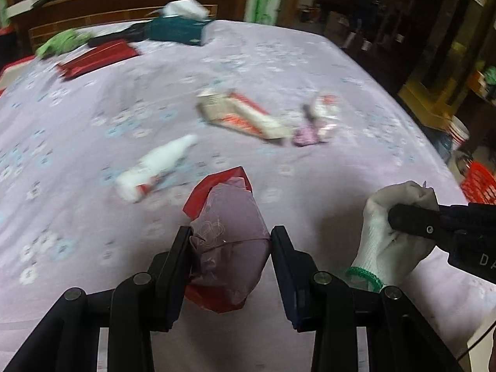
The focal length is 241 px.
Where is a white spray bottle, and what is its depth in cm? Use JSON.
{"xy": [156, 168], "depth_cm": 22.2}
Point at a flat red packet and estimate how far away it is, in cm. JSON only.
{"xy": [98, 58], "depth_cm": 38.1}
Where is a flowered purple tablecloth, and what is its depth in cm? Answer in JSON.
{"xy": [78, 130], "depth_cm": 27.4}
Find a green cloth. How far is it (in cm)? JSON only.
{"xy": [58, 41], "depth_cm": 39.9}
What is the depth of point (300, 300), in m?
0.07
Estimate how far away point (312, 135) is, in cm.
29.0
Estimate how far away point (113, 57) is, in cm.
39.3
